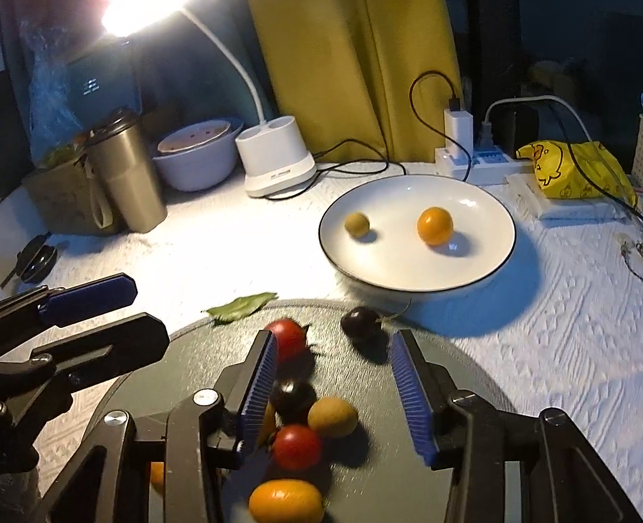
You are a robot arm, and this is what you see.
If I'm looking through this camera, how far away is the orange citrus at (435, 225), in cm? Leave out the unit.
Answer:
25.9
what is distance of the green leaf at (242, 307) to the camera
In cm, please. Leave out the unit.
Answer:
26.6
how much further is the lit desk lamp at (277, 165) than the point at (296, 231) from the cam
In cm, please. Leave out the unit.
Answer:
9.4
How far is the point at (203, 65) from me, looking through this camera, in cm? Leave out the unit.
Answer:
44.0
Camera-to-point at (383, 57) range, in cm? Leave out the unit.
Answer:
33.4
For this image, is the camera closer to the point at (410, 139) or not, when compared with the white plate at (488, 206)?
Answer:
Nope.
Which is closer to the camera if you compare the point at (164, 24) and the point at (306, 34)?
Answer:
point at (306, 34)
